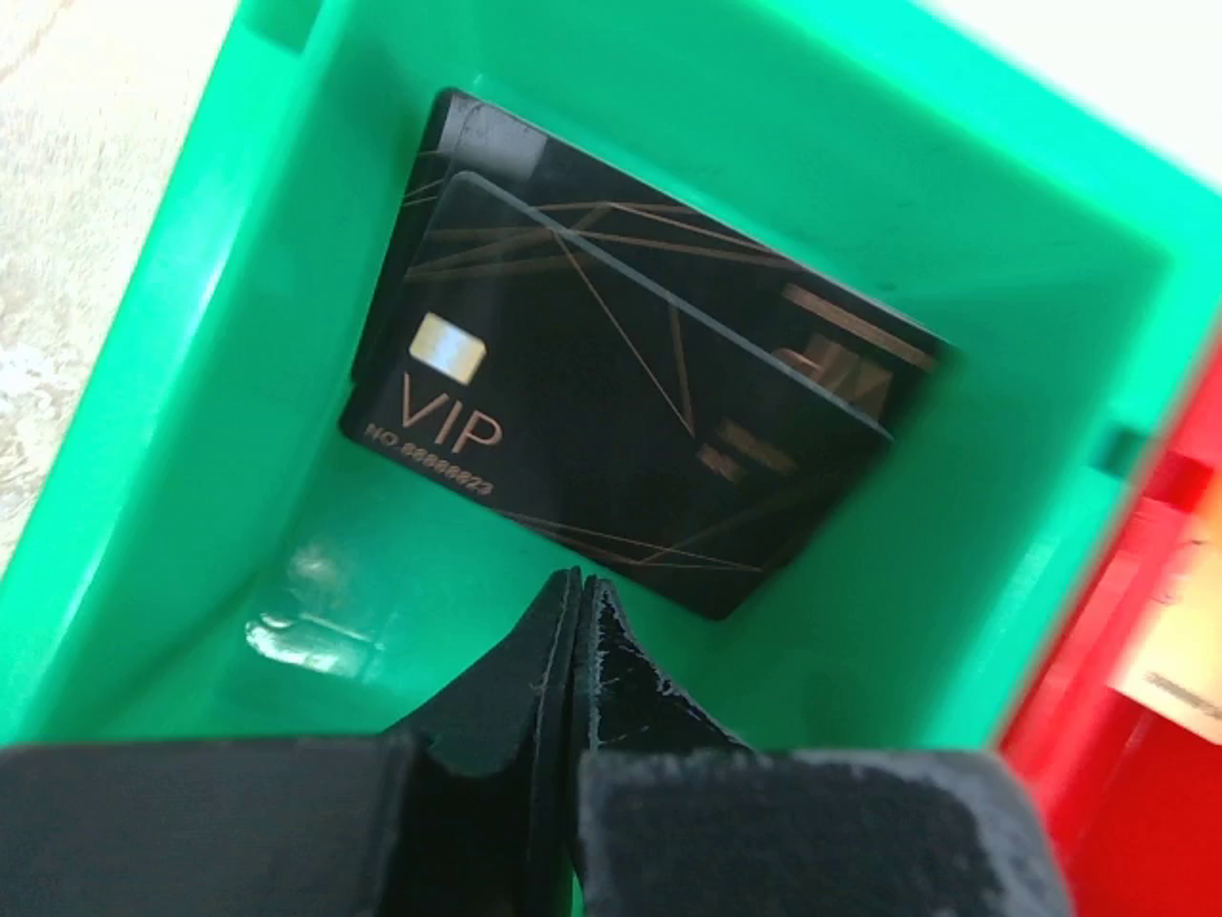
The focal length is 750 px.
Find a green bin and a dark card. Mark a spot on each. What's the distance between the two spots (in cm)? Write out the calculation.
Green bin: at (226, 572), depth ≈ 13.0 cm
Dark card: at (554, 386), depth ≈ 13.3 cm
Difference across the image ≈ 6.6 cm
Depth difference = 13.3 - 13.0 = 0.3 cm
Distance = √(difference across the image² + depth difference²) = √(6.6² + 0.3²) = 6.6 cm
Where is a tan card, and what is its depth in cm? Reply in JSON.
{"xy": [1169, 673], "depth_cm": 16.3}
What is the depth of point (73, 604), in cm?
8.0
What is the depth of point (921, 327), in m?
0.139
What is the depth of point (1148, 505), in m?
0.096
